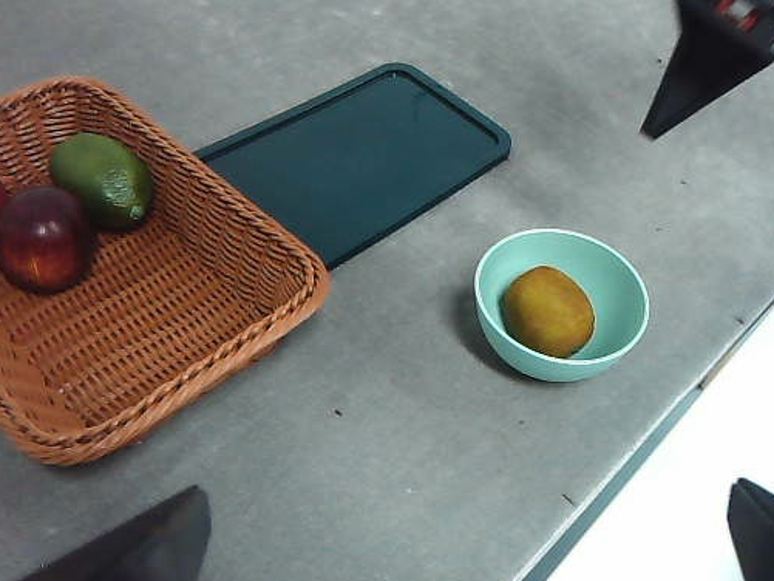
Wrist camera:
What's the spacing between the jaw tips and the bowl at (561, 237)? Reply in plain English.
Straight-line range from the fingertips to the bowl at (561, 237): 41.0 centimeters.
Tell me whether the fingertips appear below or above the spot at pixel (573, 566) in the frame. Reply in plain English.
In the frame, the fingertips are above the spot at pixel (573, 566).
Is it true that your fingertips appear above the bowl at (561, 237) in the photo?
No.
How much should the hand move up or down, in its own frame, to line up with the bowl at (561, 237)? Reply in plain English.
The up/down offset of the bowl at (561, 237) from the tool axis, in gripper coordinates, is 4.4 centimeters down.
